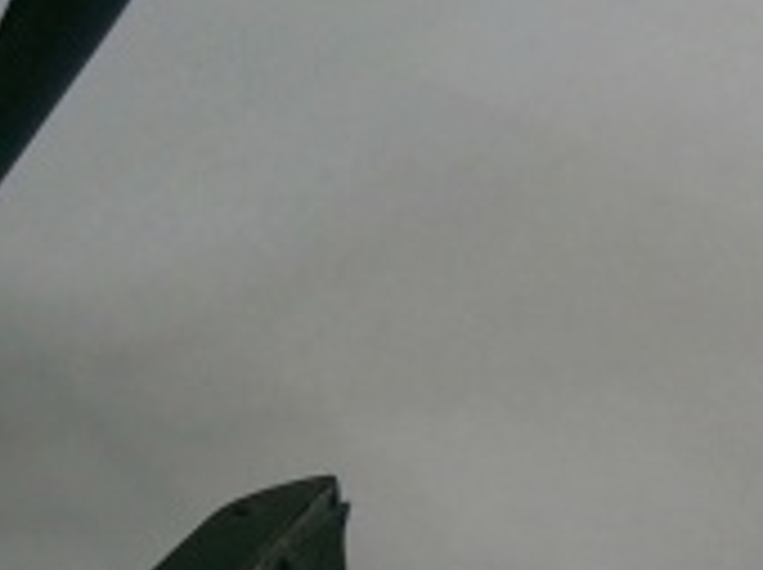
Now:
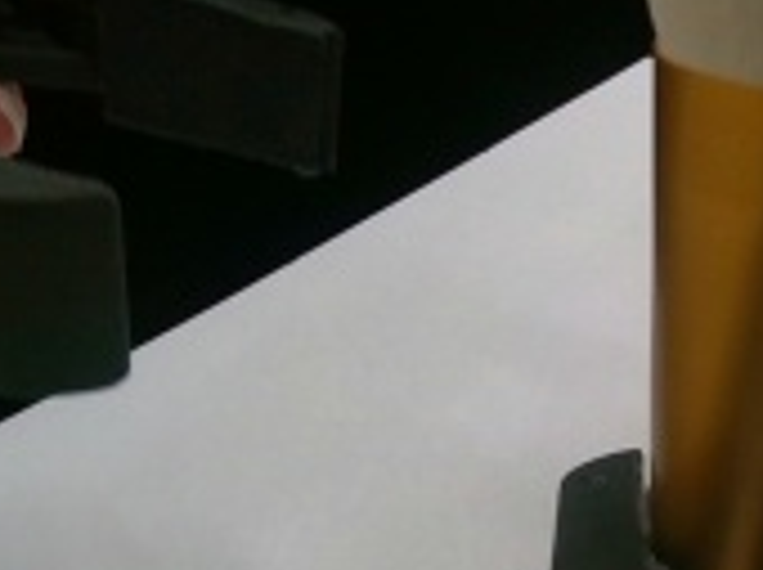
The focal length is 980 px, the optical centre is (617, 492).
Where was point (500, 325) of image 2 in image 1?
[345, 43]
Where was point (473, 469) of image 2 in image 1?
[305, 174]
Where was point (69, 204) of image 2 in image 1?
moved
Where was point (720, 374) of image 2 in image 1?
moved
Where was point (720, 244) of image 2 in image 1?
moved
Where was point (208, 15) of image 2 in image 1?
out of view
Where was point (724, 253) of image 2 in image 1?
moved
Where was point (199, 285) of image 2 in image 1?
out of view
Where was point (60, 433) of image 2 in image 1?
out of view
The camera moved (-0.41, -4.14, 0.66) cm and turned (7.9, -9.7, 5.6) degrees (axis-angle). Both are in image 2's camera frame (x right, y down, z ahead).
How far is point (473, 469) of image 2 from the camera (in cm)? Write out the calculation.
Match in image 1: (305, 174)
Lens distortion: small
Without the rotation = (305, 174) rotated by (-7.9, 9.7, -5.6) degrees = (466, 349)
Shift in y = 349 - 469 = -120 px
Pixels from centre = 349 - 492 = -143 px
Depth = (focal length · move down - pixels from centre · move ahead) / shift = (980 · (-4.14) - (-143) · 0.66) / (-120) = (-4057.2 - (-94.38)) / (-120) = -3962.82 / (-120) = 33.0 cm
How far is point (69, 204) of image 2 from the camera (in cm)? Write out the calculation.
Match in image 1: it moved, so can't triangulate
Depth ≈ 9.4 cm
